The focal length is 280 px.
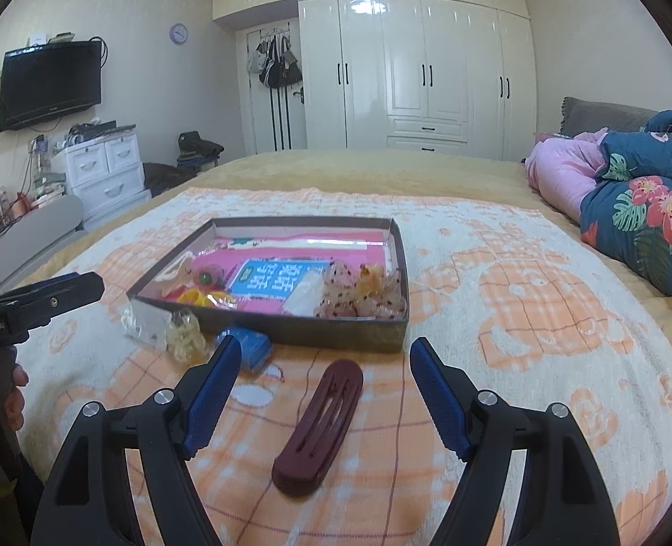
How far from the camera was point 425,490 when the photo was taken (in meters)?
0.121

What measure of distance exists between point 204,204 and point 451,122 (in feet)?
8.015

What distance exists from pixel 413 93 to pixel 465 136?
0.639 m

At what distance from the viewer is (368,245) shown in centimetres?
40.9

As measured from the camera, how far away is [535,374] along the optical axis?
7.24 inches

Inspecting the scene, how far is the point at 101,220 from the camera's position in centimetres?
109.1

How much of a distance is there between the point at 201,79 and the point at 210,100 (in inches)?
11.19

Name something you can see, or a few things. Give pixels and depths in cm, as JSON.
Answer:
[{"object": "maroon hair clip", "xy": [322, 423], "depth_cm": 16.8}]

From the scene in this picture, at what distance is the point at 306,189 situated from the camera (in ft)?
2.143

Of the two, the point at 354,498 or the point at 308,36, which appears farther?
the point at 308,36

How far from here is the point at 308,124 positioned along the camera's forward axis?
2.464 m

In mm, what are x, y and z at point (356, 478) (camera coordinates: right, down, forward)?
(14, 124, 134)

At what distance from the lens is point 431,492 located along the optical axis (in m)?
0.119

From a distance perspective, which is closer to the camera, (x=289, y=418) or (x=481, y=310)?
(x=289, y=418)

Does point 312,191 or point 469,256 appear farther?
point 312,191

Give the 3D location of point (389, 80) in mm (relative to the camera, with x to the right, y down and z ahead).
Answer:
(519, -1786, 2103)

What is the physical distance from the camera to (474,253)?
1.210ft

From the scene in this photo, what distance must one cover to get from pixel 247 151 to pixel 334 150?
2260 millimetres
